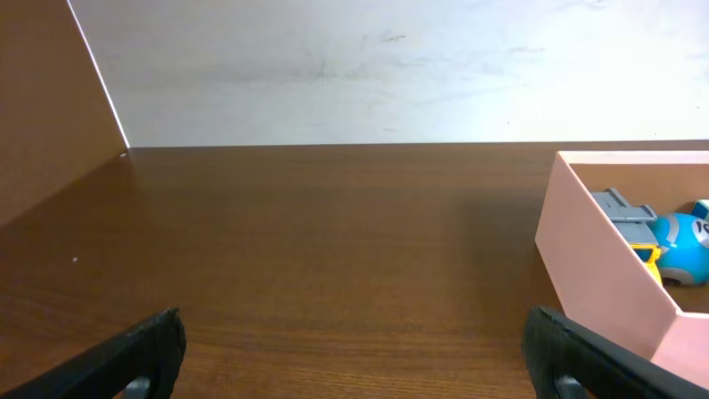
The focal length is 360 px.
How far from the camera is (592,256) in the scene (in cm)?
24.9

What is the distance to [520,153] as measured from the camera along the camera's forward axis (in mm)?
553

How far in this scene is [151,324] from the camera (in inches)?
3.23

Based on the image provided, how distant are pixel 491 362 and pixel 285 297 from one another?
183 millimetres

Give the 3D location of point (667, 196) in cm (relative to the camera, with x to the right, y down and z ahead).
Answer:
(28.4, -0.4, 32.3)

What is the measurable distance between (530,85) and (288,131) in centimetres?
39.8

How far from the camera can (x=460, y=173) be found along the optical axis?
1.690 feet

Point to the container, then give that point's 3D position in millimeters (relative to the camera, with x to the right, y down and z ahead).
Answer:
[599, 266], at (161, 44, 235)

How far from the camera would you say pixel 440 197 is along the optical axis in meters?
0.464

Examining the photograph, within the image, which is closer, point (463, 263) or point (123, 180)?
point (463, 263)

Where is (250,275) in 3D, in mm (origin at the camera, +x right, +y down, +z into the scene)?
(-106, 76, 365)

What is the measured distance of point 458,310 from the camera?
30.8cm

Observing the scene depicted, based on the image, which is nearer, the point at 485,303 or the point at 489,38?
the point at 485,303

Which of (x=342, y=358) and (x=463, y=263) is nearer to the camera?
(x=342, y=358)

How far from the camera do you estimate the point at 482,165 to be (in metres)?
0.530

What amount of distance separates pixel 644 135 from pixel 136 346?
70.5cm

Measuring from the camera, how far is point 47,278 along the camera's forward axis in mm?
383

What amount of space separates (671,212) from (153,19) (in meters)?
0.723
